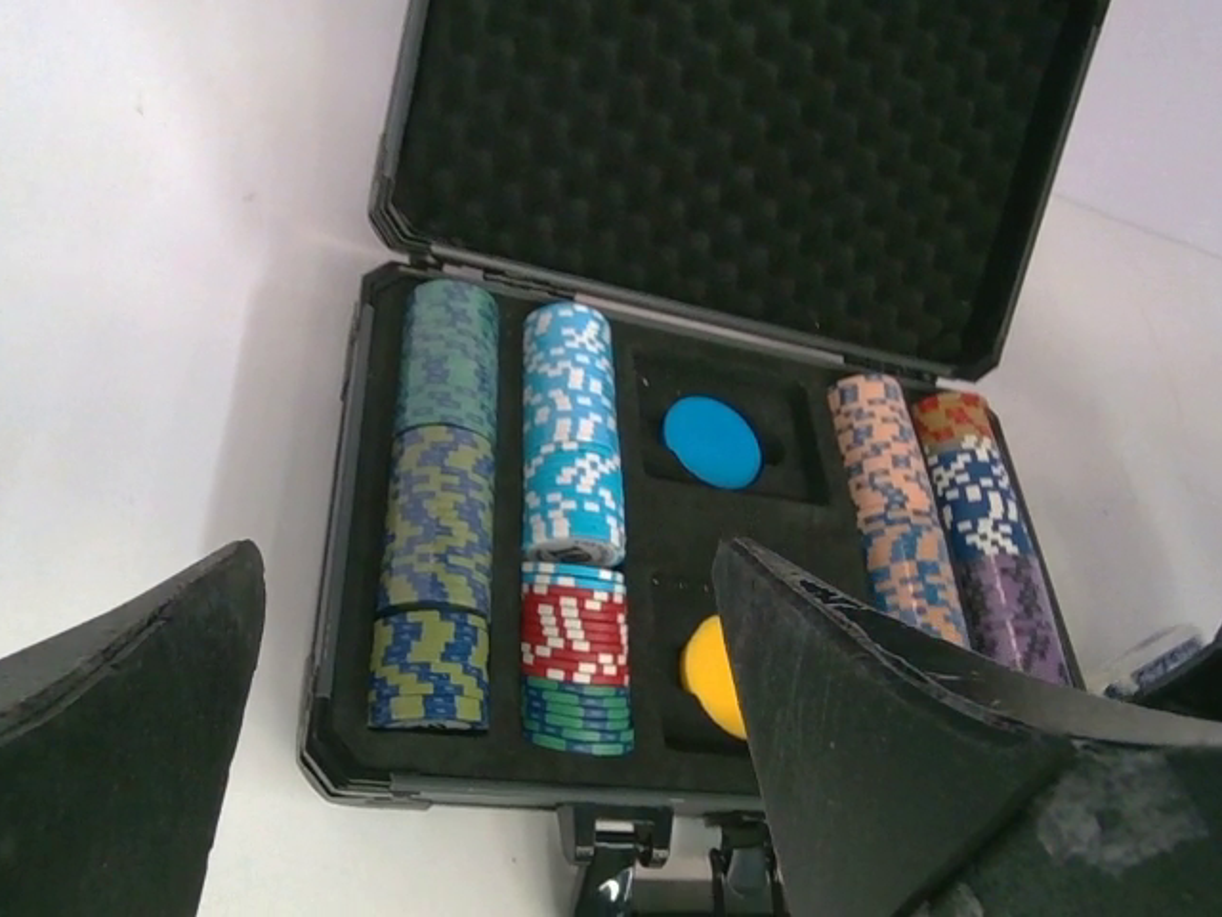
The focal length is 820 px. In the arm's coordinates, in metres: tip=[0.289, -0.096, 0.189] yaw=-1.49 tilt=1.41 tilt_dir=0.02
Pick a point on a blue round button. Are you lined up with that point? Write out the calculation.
Blue round button: at (711, 440)
Where the gripper would land, going straight down: (356, 718)
Error right in the image ~ 0.154 m
Error up in the image ~ 0.136 m
Image right, in the arm's axes = (cos(yaw), sin(yaw)) = (cos(-1.49), sin(-1.49)) = (0.081, -0.997)
Image up, in the arm's axes = (-sin(yaw), cos(yaw)) = (0.997, 0.081)
Move = error right * image right + error up * image up = 0.154 * (0.081, -0.997) + 0.136 * (0.997, 0.081) = (0.148, -0.143) m
Goal = tip + move = (0.289, -0.096) + (0.148, -0.143) = (0.437, -0.239) m
Distance to move = sqrt(0.148**2 + (-0.143)**2) = 0.206 m
Lined up (within 0.02 m)? 0.206 >= 0.02, so no
